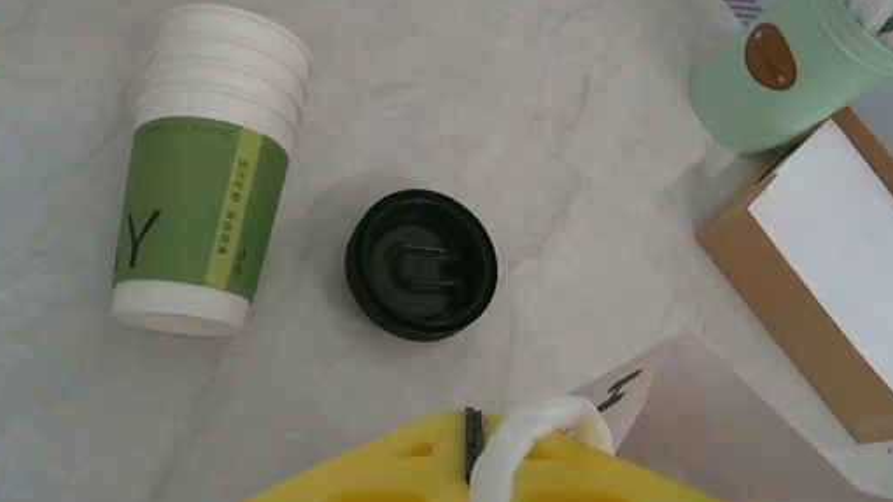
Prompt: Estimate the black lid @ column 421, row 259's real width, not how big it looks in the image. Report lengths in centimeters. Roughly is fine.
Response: 9 centimeters wide.

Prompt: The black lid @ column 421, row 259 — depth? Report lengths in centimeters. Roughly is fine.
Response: 42 centimeters.

